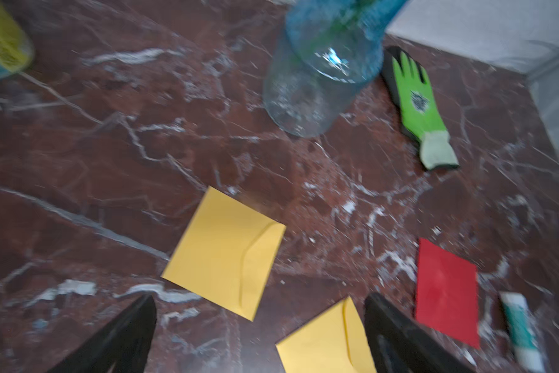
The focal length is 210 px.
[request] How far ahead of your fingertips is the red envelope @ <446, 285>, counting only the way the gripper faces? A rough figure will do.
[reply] Along the tool axis, the red envelope @ <446, 285> sits beyond the tool tip by 15 centimetres.
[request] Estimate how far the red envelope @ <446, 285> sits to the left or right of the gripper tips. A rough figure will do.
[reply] To line the gripper up with the red envelope @ <446, 285>, it needs to move 27 centimetres to the right.
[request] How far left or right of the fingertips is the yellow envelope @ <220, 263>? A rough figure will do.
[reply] To be in line with the yellow envelope @ <220, 263>, the fingertips should slide 5 centimetres to the left.
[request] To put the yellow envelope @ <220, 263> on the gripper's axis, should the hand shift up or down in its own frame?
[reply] In the tool frame, the vertical direction toward the yellow envelope @ <220, 263> is down.
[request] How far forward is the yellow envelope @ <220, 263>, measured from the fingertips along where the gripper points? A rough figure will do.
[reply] Projected onto the approach axis, the distance from the fingertips to the yellow envelope @ <220, 263> comes to 12 centimetres.
